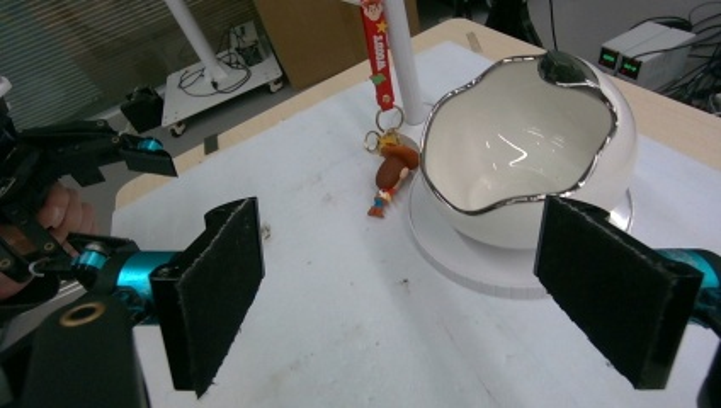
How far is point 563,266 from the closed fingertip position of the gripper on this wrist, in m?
0.047

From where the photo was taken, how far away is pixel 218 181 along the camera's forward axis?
0.449 m

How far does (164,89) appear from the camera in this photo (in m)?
2.327

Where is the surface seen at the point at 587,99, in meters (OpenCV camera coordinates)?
(0.133, -0.061, 0.215)

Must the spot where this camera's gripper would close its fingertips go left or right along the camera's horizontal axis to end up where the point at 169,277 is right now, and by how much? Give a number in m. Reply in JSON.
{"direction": "left", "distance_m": 0.042}

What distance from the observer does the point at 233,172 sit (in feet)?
1.475

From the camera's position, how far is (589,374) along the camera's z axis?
8.38 inches

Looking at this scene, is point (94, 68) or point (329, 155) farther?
point (94, 68)

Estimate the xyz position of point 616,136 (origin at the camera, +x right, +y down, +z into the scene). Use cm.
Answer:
(13.5, -3.5, 19.3)

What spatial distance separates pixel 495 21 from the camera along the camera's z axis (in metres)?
1.222

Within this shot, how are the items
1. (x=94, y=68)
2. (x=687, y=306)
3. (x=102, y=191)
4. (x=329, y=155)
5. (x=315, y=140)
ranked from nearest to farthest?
1. (x=687, y=306)
2. (x=329, y=155)
3. (x=315, y=140)
4. (x=102, y=191)
5. (x=94, y=68)

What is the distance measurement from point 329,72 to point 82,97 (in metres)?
1.680

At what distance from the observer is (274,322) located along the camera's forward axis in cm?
29.4

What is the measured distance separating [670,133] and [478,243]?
0.219 m

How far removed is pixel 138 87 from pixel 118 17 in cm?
41.4

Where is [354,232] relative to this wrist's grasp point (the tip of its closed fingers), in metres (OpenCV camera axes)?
(-0.014, 0.019, 0.220)

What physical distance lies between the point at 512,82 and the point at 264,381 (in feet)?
0.923

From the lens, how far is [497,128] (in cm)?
29.0

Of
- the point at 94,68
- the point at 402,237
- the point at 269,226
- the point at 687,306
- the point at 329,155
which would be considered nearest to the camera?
the point at 687,306

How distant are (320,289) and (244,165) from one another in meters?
0.221

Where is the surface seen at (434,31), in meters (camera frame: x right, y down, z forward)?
(0.118, -0.273, 0.583)

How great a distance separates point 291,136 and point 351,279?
0.235 meters

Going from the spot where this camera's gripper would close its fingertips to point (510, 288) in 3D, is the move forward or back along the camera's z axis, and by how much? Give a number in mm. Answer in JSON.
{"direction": "forward", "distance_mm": 133}

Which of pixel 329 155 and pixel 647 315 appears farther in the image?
pixel 329 155

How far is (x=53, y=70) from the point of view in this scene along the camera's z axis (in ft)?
7.294

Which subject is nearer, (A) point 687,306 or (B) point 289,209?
(A) point 687,306

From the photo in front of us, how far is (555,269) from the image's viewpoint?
0.093 meters
